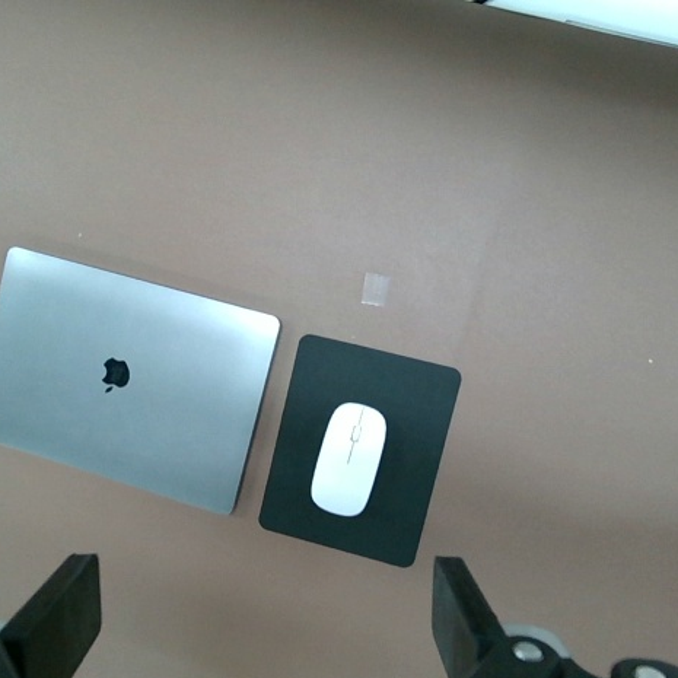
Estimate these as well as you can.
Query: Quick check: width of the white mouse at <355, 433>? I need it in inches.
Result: 2.3 in
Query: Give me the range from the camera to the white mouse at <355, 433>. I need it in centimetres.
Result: 56.0 cm
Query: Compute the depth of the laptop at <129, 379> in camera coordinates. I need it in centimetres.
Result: 58.6 cm
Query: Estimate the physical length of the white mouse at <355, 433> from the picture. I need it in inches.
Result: 4.4 in
